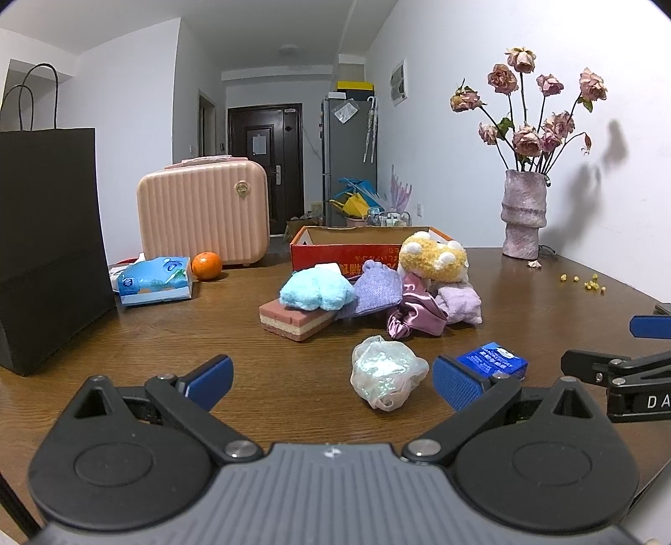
Approaching the blue fluffy toy to sweep it over to the pink satin scrunchie: come at it from the right or left, in camera terms?
Answer:
left
Suppose a toss meant for the blue fluffy toy hit the pink satin scrunchie instead. Did it go wide to the left or right of the target, as seen by the camera?
Answer:
right
